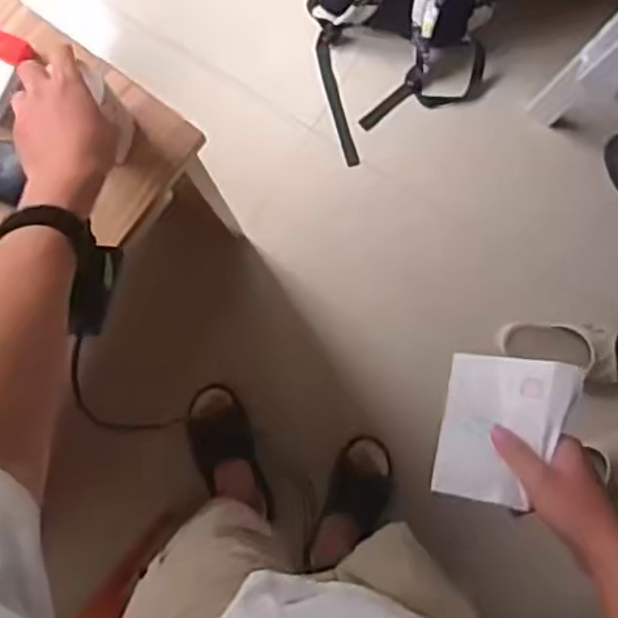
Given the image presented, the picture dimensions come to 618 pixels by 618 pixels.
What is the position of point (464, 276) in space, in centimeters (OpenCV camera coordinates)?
(32.4, -7.2, 154.0)

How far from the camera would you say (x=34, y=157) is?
0.59 metres

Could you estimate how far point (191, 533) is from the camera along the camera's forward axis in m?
0.88

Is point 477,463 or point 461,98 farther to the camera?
point 461,98

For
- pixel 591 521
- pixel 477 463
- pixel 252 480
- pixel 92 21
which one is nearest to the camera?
pixel 591 521

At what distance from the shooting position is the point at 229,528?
89.3cm

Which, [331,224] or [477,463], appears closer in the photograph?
[477,463]

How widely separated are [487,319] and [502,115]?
0.43 metres

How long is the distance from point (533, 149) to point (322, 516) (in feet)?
2.80

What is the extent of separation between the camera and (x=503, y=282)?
4.968 feet

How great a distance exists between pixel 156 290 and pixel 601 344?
2.850ft

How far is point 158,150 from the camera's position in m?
0.78

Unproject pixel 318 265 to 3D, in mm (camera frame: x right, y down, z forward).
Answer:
(22, -96, 1592)

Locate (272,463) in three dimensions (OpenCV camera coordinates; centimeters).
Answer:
(-6.5, 28.5, 145.8)

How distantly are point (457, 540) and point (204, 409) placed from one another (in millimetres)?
530

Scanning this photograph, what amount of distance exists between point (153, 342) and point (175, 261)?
0.15 meters

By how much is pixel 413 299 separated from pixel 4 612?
1.31 m

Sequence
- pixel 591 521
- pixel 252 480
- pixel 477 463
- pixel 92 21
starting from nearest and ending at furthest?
pixel 591 521
pixel 477 463
pixel 252 480
pixel 92 21

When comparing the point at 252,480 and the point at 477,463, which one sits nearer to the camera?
the point at 477,463

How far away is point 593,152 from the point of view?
154.7cm

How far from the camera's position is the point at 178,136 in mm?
786

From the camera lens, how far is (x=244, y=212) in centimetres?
164.0

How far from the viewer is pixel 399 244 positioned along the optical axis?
5.124 ft
